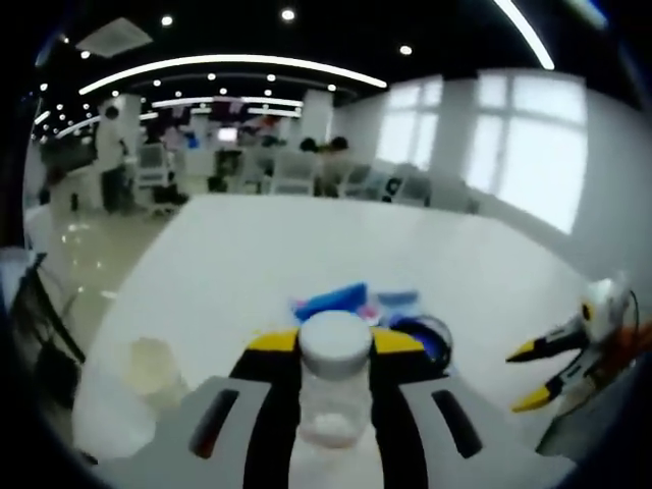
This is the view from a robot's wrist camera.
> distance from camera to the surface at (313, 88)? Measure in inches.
about 187.6 inches
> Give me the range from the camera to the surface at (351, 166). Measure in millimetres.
about 2562 millimetres
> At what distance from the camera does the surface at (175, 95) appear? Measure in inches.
about 139.6 inches
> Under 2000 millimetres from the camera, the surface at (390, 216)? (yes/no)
yes
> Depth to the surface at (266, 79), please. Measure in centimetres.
about 404.7 centimetres
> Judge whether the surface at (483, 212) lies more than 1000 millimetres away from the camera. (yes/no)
yes
